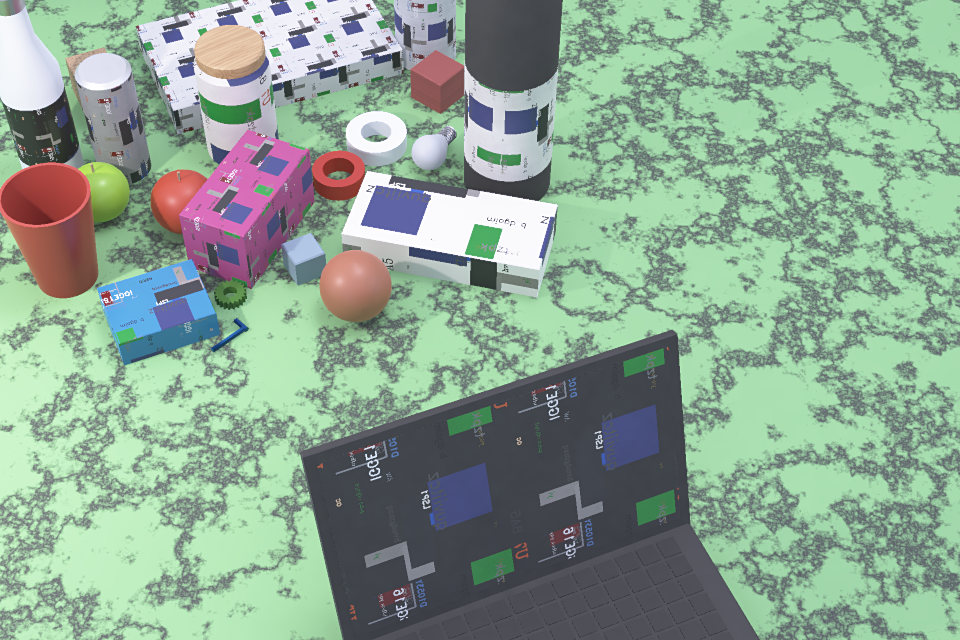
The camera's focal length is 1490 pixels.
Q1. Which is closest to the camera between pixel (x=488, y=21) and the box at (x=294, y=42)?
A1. Pixel (x=488, y=21).

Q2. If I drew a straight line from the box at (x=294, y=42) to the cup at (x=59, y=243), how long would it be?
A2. 0.39 m.

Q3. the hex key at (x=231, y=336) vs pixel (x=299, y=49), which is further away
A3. Pixel (x=299, y=49).

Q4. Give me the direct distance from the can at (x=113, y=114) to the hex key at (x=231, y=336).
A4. 0.25 m.

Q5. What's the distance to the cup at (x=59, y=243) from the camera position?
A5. 1.34 m.

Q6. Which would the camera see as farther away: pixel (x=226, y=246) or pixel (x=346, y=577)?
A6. Pixel (x=226, y=246).

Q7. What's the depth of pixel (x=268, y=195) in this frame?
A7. 1.39 m.

